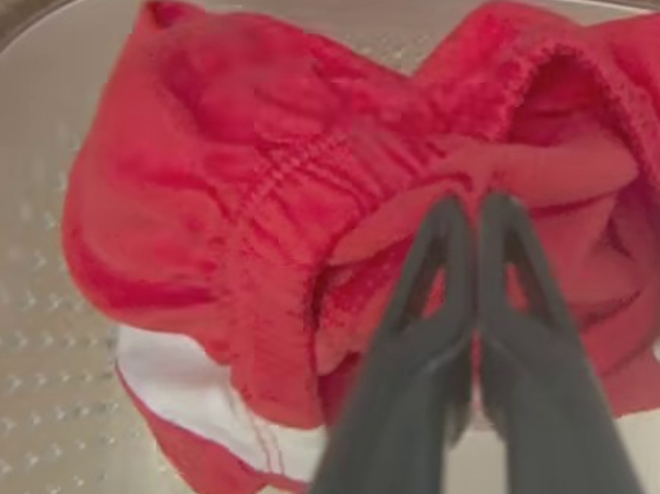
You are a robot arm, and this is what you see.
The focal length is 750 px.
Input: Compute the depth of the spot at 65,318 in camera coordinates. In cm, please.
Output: About 28.5 centimetres.
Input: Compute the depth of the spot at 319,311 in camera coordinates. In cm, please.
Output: About 13.0 centimetres.
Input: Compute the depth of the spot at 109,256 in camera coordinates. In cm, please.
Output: About 14.5 centimetres.
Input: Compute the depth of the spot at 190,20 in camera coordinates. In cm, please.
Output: About 15.3 centimetres.
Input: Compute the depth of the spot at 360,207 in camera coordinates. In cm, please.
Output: About 12.6 centimetres.
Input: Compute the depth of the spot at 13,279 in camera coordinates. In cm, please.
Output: About 25.2 centimetres.
